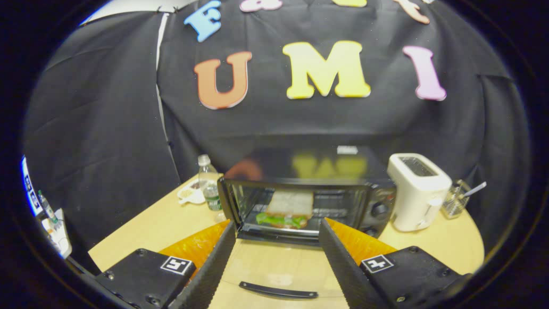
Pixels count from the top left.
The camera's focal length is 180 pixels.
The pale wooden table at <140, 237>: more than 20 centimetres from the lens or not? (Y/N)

Y.

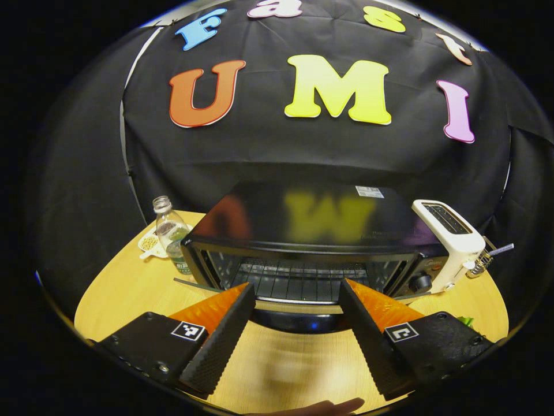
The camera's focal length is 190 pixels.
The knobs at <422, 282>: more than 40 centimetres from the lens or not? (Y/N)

N.

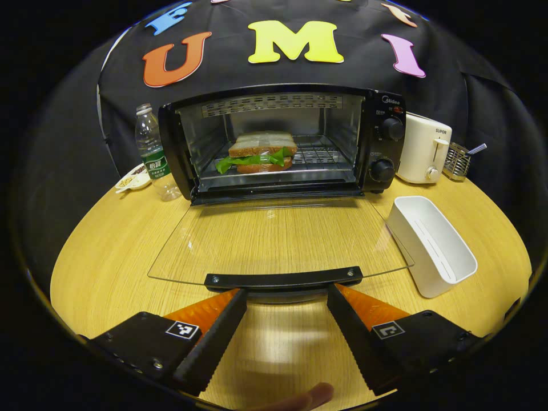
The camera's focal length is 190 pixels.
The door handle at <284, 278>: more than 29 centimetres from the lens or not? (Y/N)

N.

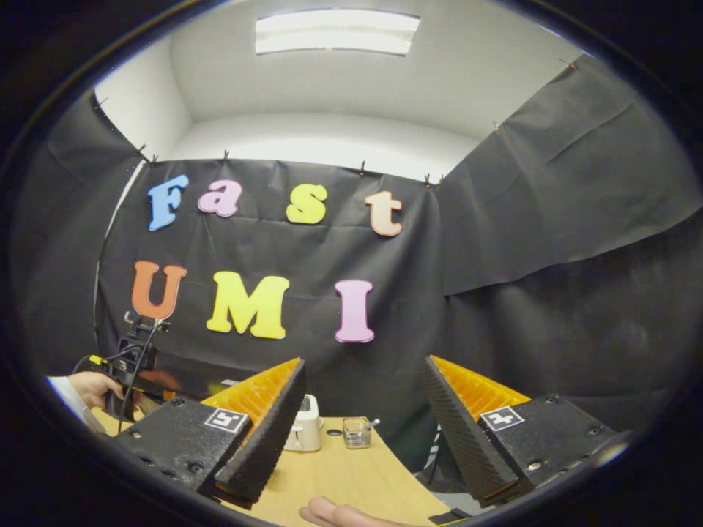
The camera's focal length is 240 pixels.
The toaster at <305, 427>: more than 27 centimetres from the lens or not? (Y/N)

Y.

